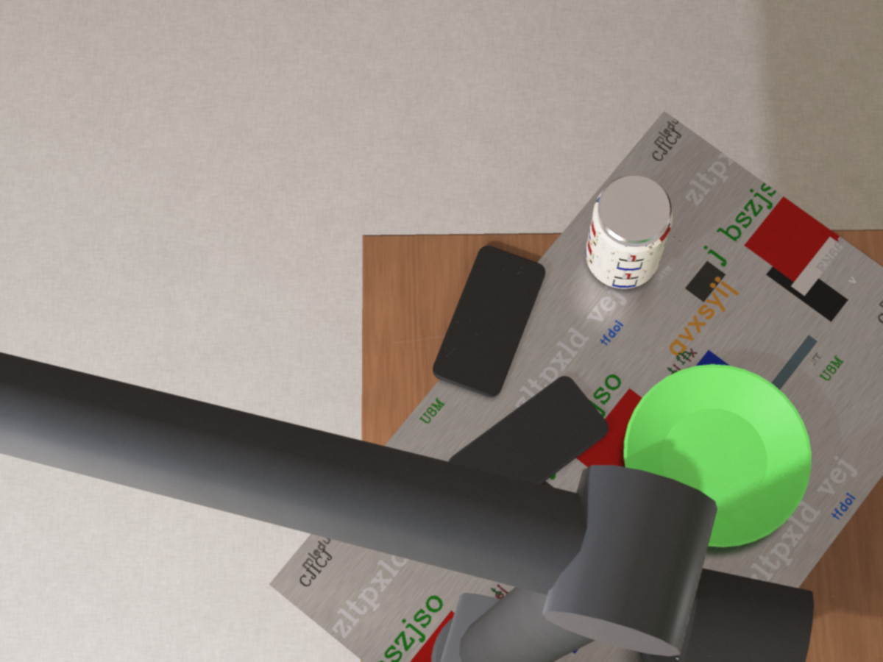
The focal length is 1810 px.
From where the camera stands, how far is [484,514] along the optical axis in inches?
41.98

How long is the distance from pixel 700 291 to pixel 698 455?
0.175 metres

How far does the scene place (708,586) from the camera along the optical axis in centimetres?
134.3

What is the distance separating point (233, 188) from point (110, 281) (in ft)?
0.741

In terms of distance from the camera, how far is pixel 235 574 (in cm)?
250.3

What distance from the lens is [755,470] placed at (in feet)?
5.925

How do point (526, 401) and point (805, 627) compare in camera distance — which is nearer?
point (805, 627)

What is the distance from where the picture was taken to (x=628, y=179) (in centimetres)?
175.9

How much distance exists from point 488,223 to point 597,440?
88.6 cm

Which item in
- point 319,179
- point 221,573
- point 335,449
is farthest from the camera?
point 319,179

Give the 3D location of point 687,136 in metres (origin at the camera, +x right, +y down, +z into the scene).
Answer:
(0.261, -0.206, 1.918)

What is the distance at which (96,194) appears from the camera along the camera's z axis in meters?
2.672

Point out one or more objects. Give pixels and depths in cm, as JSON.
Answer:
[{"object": "plate", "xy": [725, 446], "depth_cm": 181.3}, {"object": "jar", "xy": [628, 231], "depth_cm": 174.3}]

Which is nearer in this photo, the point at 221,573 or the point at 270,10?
the point at 221,573

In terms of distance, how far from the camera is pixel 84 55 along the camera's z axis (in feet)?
8.986

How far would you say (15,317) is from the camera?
2616mm

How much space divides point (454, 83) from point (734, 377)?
1034 mm

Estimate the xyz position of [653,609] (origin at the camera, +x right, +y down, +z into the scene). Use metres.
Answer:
(0.121, 0.159, 1.031)
